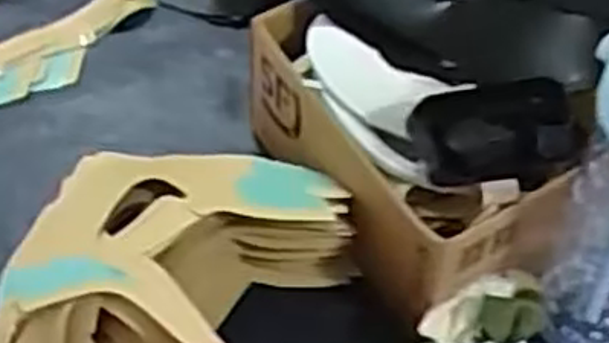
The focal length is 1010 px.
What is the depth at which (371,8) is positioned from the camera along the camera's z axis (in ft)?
2.123

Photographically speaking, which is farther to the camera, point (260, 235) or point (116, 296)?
point (260, 235)

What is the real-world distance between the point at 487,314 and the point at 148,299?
0.622ft

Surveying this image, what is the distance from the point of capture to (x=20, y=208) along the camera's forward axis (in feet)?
2.054

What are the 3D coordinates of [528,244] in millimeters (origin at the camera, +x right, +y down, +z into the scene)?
(128, 42, 572)

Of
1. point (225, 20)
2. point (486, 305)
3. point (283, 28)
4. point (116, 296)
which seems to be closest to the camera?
point (116, 296)

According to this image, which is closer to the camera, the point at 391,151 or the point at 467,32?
the point at 391,151

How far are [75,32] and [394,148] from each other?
0.295 meters

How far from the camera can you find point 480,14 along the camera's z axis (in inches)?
24.89

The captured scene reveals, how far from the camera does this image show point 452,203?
1.821 feet

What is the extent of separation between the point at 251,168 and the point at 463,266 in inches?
5.57

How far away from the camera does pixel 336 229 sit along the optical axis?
0.564 m

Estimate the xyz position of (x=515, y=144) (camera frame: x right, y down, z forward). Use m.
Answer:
(0.116, -0.015, 0.553)

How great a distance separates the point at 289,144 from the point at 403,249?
0.411 feet

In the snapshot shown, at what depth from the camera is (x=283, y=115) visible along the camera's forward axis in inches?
24.81

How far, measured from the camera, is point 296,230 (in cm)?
56.3

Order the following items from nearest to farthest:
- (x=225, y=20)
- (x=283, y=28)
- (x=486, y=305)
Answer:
(x=486, y=305) < (x=283, y=28) < (x=225, y=20)

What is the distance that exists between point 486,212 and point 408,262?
0.054 meters

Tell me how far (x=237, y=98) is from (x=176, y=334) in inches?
11.78

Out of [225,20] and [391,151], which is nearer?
[391,151]

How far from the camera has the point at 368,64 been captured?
615mm

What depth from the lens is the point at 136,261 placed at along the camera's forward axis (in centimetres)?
50.7

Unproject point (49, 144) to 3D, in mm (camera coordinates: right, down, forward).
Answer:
(-163, -18, 660)
